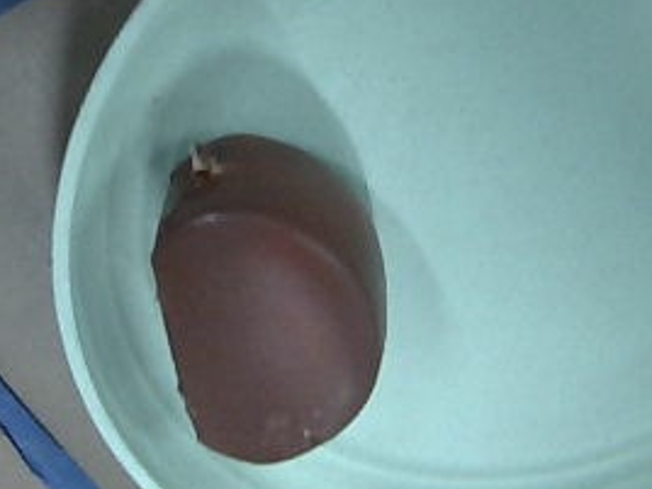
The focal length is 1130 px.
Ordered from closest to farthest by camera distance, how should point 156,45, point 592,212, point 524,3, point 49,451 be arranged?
point 156,45 → point 524,3 → point 592,212 → point 49,451

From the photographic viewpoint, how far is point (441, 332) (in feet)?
0.851

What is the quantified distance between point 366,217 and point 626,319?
75 mm

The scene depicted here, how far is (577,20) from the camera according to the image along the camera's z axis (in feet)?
0.725

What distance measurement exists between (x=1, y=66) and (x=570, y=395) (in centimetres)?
15.1

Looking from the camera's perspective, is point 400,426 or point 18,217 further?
point 400,426

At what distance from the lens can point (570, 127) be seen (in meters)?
0.234

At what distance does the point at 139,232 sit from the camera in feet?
0.749

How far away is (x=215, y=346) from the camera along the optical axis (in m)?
0.208

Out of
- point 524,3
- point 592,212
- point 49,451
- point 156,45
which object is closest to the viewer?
point 156,45

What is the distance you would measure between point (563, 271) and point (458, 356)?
3.1 cm

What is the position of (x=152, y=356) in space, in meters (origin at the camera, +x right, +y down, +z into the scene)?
(-0.037, 0.024, 0.242)

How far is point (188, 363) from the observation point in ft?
0.696

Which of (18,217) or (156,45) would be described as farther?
(18,217)

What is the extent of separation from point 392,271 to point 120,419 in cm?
6.6

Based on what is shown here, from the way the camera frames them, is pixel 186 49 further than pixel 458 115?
No

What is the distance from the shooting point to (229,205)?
0.655ft

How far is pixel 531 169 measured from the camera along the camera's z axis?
0.239m

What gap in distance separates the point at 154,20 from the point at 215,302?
2.05 inches

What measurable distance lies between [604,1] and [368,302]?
2.94 inches

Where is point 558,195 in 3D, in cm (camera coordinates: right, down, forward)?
(4.9, -1.1, 24.3)

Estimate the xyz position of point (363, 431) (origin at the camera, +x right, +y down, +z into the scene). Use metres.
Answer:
(0.009, 0.044, 0.272)

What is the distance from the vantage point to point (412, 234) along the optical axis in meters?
0.244
